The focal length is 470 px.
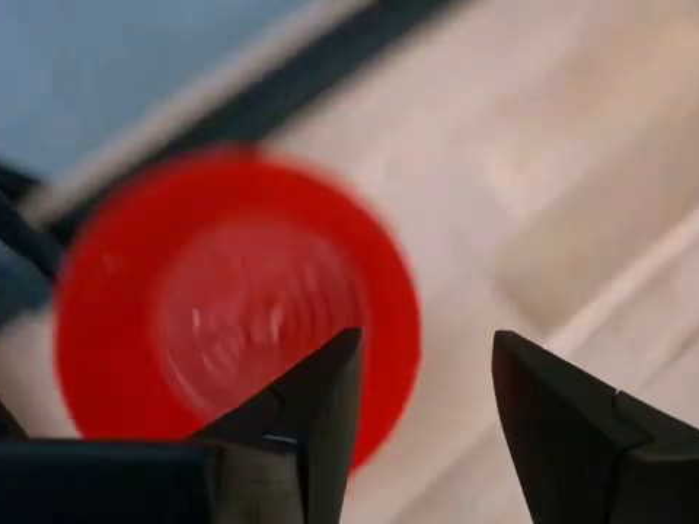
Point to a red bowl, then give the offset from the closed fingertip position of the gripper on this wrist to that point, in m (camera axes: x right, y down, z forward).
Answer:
[235, 312], offset (-0.065, 0.001, 0.090)

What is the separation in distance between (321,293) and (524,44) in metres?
0.15

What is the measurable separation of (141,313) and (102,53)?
113mm

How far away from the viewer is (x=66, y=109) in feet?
0.67

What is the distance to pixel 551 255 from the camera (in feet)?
0.68

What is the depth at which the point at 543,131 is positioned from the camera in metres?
0.21

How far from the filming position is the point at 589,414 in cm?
6.4

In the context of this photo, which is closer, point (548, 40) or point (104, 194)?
point (104, 194)

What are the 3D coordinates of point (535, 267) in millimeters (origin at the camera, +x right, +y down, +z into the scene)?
(84, 2, 207)

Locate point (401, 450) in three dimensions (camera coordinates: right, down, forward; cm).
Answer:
(2.2, 8.0, 19.8)

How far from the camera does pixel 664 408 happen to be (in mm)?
203

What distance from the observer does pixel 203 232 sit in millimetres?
199

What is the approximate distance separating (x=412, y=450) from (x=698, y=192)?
0.589 ft

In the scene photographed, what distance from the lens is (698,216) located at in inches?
8.29

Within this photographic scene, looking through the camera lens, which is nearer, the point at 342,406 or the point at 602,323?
the point at 342,406

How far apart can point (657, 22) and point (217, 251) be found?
232 millimetres

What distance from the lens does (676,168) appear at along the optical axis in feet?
0.69
